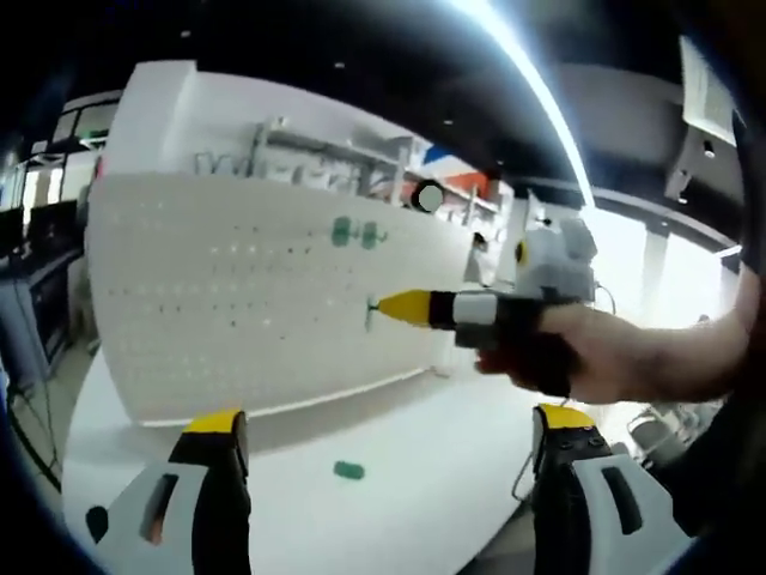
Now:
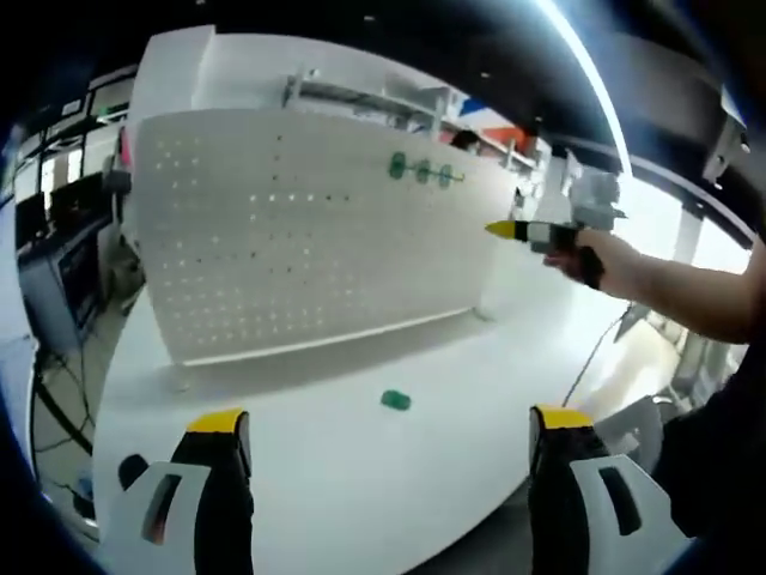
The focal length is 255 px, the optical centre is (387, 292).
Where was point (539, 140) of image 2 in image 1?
[501, 184]
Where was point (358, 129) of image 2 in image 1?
[301, 196]
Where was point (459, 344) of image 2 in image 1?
[415, 406]
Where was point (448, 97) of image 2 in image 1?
[411, 146]
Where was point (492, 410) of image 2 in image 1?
[451, 472]
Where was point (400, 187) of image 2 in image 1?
[349, 252]
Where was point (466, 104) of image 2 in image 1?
[429, 153]
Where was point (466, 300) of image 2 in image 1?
[419, 361]
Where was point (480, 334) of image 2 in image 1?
[437, 396]
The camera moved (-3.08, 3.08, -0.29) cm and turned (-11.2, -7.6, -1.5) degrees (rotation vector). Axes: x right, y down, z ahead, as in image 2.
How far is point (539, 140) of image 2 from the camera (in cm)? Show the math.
In image 1: (501, 184)
Lens distortion: too large to triangulate
Depth ~ 354.7 cm
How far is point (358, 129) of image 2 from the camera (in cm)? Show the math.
In image 1: (301, 196)
Lens distortion: too large to triangulate
Depth ~ 29.3 cm
